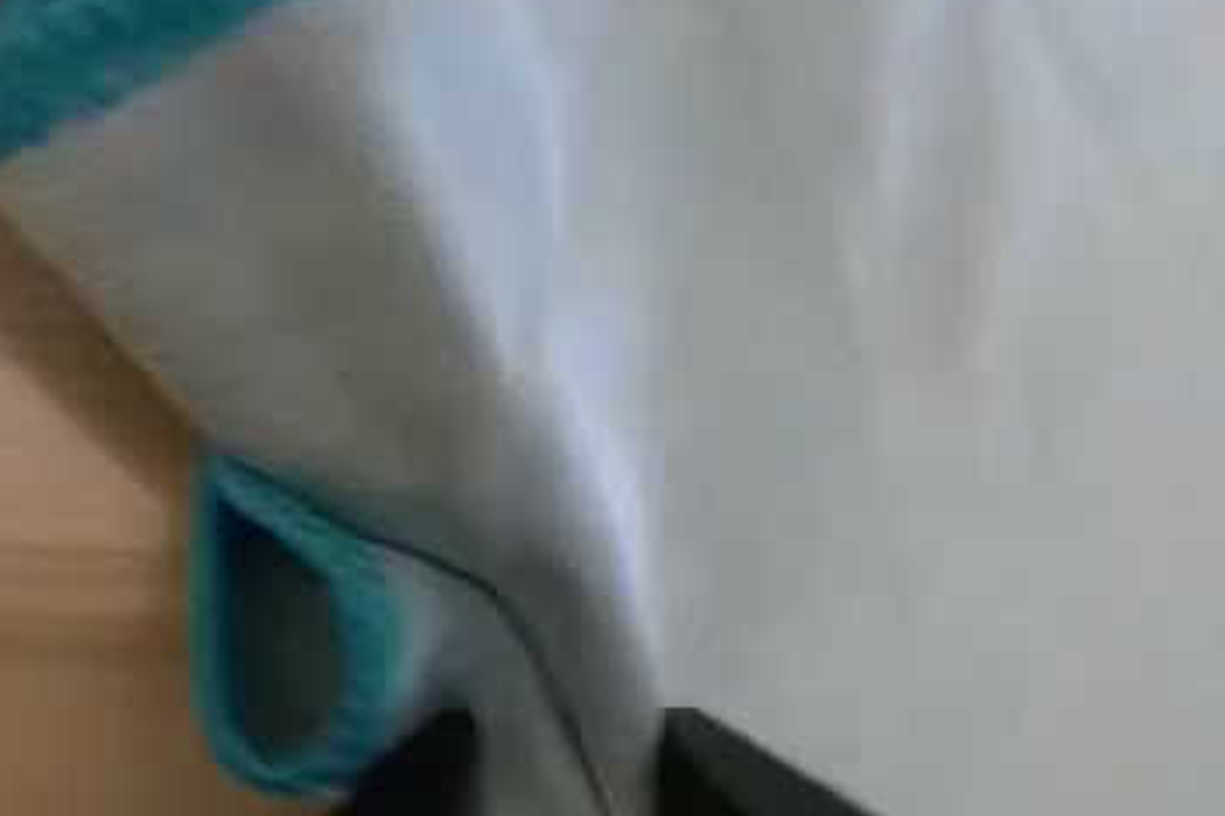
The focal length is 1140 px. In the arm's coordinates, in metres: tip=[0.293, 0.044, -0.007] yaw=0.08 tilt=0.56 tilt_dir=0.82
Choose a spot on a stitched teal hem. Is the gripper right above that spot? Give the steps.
Stitched teal hem: at (358, 646)
Where the gripper would land: (542, 759)
Gap right in the picture ≈ -0.022 m
Gap up in the picture ≈ 0.012 m
Picture right, in the arm's axes = (cos(yaw), sin(yaw)) = (cos(0.08), sin(0.08)) = (0.997, 0.080)
Picture up, in the arm's axes = (-sin(yaw), cos(yaw)) = (-0.080, 0.997)
Move = gap right × picture right + gap up × picture up = -0.022 × (0.997, 0.080) + 0.012 × (-0.080, 0.997) = (-0.023, 0.010) m
New position = tip + move = (0.293, 0.044) + (-0.023, 0.010) = (0.270, 0.054) m
Distance to move = √((-0.023)² + 0.010²) = 0.025 m
Lined up (within 0.02 m)? 0.025 ≥ 0.02, so no
